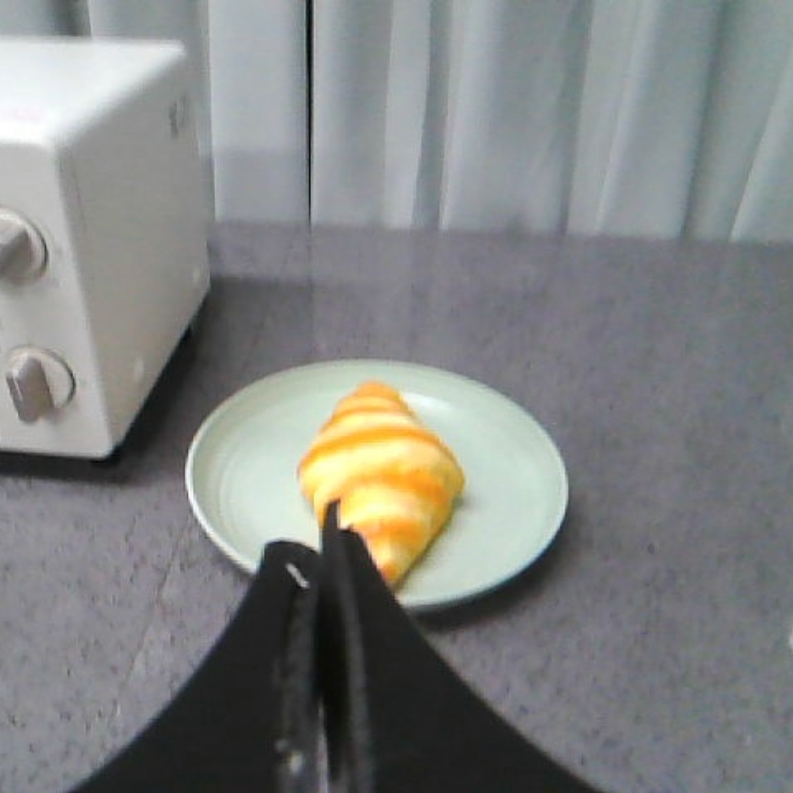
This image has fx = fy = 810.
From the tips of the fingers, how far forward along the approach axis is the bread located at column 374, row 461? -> approximately 26.0 cm
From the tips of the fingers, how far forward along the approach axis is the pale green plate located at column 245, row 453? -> approximately 32.2 cm
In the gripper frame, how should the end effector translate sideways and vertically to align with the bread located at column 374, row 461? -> right: 3.1 cm, then down: 10.7 cm
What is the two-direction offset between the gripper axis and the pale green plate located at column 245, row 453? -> left: 3.7 cm, then down: 13.3 cm
